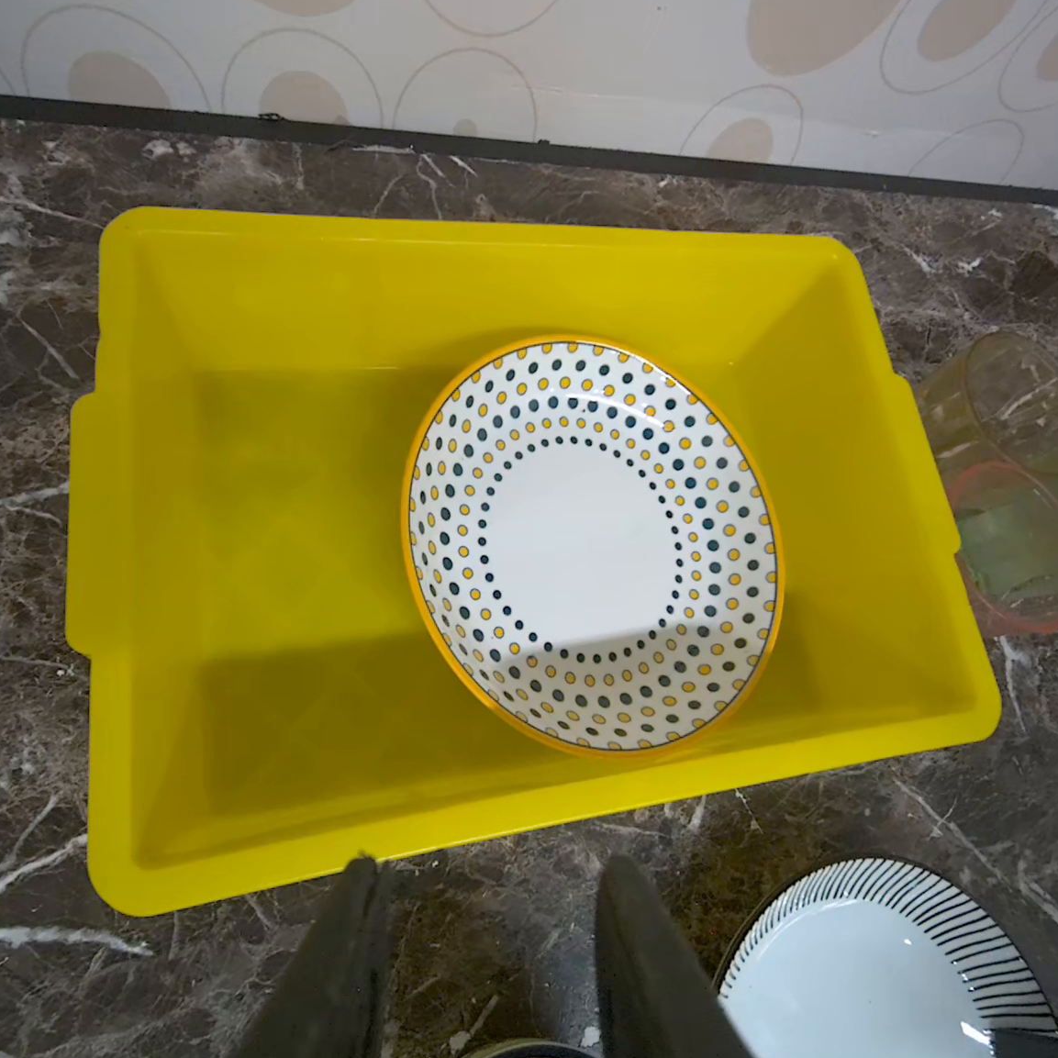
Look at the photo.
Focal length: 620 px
The bright yellow rectangular plastic bin seen at (297,742) stays where it is. Does the round dotted plate seen at (591,548) need to be moved left or right to reach it?
left

What horizontal direction, left or right, takes the bright yellow rectangular plastic bin seen at (297,742) to the black-white geometric plate seen at (878,975) in this picture?
right

Is a gripper opening of 10 cm wide enough to fit around the bright yellow rectangular plastic bin seen at (297,742)?
No.

Picture-wise, does getting the bright yellow rectangular plastic bin seen at (297,742) to the black-white geometric plate seen at (878,975) require moving it down or up?
down

in the photo, does the bright yellow rectangular plastic bin seen at (297,742) have to go down or up to get to the round dotted plate seen at (591,548)?
up

